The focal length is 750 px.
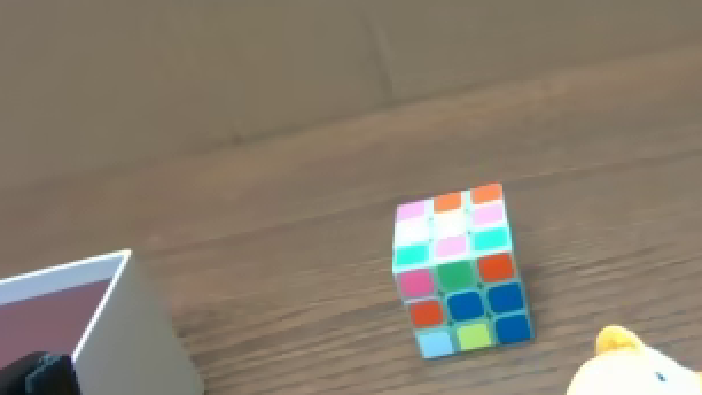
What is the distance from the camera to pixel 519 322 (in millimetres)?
353

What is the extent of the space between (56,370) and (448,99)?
1.780 ft

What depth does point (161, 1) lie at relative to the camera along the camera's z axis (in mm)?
615

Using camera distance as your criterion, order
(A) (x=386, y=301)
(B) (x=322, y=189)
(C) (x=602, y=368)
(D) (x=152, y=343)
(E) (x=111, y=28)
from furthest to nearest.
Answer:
(E) (x=111, y=28) → (B) (x=322, y=189) → (A) (x=386, y=301) → (D) (x=152, y=343) → (C) (x=602, y=368)

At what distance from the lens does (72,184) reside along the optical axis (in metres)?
0.708

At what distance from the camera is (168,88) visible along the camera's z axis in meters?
0.657

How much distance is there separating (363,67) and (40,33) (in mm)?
275

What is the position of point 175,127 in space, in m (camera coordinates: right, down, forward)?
(-0.154, -0.064, 0.678)

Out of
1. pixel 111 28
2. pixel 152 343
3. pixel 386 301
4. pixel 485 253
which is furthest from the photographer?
pixel 111 28

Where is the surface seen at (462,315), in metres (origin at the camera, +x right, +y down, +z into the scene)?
(0.053, 0.055, 0.355)

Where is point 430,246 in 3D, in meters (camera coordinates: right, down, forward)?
(0.038, 0.023, 0.350)

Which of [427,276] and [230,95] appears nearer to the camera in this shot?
[427,276]

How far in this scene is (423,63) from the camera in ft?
2.011

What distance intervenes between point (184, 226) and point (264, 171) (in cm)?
7.9

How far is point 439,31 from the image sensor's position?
596 mm

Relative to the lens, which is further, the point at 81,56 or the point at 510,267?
the point at 81,56

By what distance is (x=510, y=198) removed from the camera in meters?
0.464

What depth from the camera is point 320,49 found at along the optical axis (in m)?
0.619

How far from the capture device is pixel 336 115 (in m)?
0.651

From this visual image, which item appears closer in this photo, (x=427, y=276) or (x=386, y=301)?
(x=427, y=276)

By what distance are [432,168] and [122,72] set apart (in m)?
0.296

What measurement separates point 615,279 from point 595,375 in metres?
0.115

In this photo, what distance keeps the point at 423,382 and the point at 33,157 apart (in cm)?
49.9
